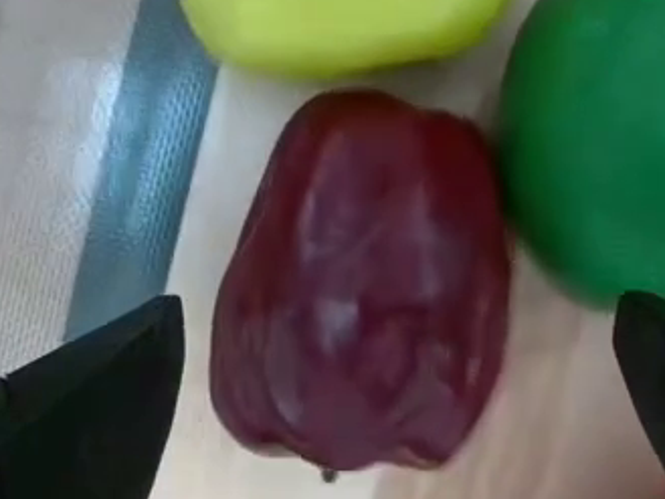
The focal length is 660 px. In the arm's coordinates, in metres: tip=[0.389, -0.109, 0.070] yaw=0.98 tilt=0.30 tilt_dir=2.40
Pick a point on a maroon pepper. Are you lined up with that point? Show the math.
Maroon pepper: pixel (364, 279)
Going straight down, the gripper lands at: (387, 304)
Gap right in the picture: about -0.004 m
Gap up in the picture: about 0.004 m
Picture right, in the arm's axes = (cos(yaw), sin(yaw)) = (cos(0.98), sin(0.98)) = (0.557, 0.830)
Picture up, in the arm's axes = (-sin(yaw), cos(yaw)) = (-0.830, 0.557)
Move = gap right * picture right + gap up * picture up = -0.004 * (0.557, 0.830) + 0.004 * (-0.830, 0.557) = (-0.006, -0.001) m
New position = tip + move = (0.389, -0.109) + (-0.006, -0.001) = (0.383, -0.110) m
Distance to move = sqrt((-0.006)^2 + (-0.001)^2) = 0.006 m
Lined up (within 0.02 m)? 0.006 < 0.02, so yes
